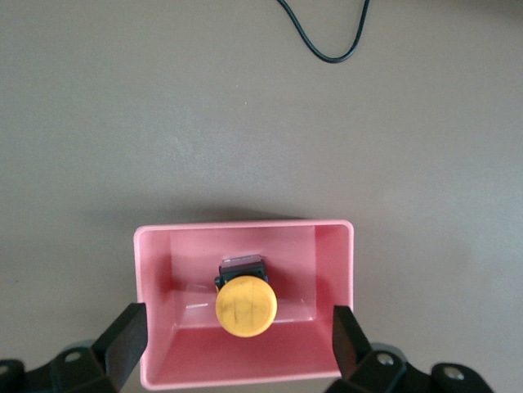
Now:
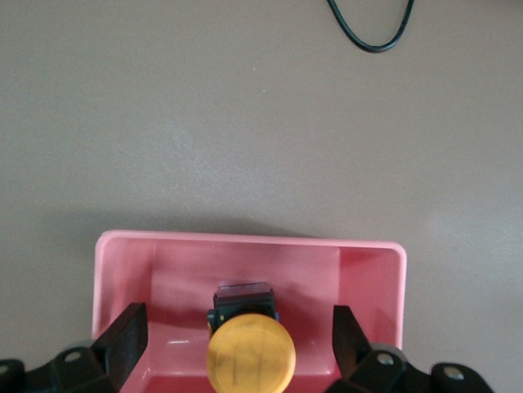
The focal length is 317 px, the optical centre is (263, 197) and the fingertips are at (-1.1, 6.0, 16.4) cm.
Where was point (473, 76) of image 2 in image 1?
[419, 75]
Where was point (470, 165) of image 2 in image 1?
[418, 149]
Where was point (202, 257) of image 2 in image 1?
[208, 239]
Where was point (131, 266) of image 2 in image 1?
[157, 249]
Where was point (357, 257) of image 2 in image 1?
[325, 231]
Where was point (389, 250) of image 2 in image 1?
[342, 226]
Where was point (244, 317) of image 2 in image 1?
[239, 278]
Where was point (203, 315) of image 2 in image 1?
[212, 281]
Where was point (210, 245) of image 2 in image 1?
[213, 230]
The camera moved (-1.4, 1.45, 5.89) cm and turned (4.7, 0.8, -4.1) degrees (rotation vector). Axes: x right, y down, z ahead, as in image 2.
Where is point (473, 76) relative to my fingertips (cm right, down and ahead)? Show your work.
Match in image 1: (419, 75)
Lens distortion: small
Without the rotation = (419, 75) rotated by (-4.7, -0.8, 4.1) degrees = (417, 115)
Shift in x = 417 - 473 = -56 px
Pixels from centre = 417 - 263 = 154 px
Depth = (focal length · move right - pixels from centre · move ahead) / shift = (317 · (-1.4) - 154 · 5.89) / (-56) = (-443.8 - 907.06) / (-56) = -1350.86 / (-56) = 24.1 cm
Right of the camera ≈ 16.2 cm
Down from the camera ≈ -9.3 cm
From the fingertips = (right, down, depth) - fingertips = (16.2, -9.3, 24.1) - (-1.1, 6.0, 16.4) = (17.3, -15.3, 7.7) cm
Between the fingers? no
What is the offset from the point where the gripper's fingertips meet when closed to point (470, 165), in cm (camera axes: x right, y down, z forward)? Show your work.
Match in image 1: (418, 149)
Lens distortion: small
Without the rotation = (418, 149) rotated by (-4.7, -0.8, 4.1) degrees = (413, 186)
Shift in x = 413 - 470 = -57 px
Pixels from centre = 413 - 263 = 150 px
Depth = (focal length · move right - pixels from centre · move ahead) / shift = (317 · (-1.4) - 150 · 5.89) / (-57) = (-443.8 - 883.5) / (-57) = -1327.3 / (-57) = 23.3 cm
Right of the camera ≈ 15.4 cm
Down from the camera ≈ -2.4 cm
From the fingertips = (right, down, depth) - fingertips = (15.4, -2.4, 23.3) - (-1.1, 6.0, 16.4) = (16.5, -8.4, 6.9) cm
Between the fingers? no
